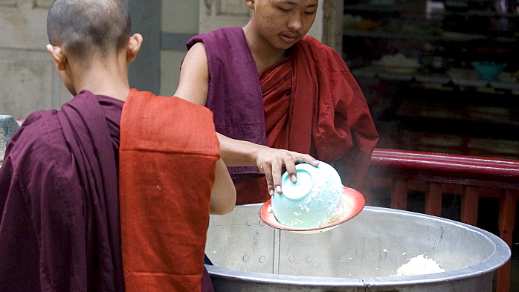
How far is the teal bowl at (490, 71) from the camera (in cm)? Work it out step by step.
Opposite edges: (471, 63), (506, 66)
Physical size ≈ 25.6 cm
Size in pixels = √((506 - 471)² + (66 - 63)²) = 35 px
Focal length ≈ 840 px
Depth = focal length · physical size / size in pixels = 840 · 25.6 / 35 = 614.4 cm
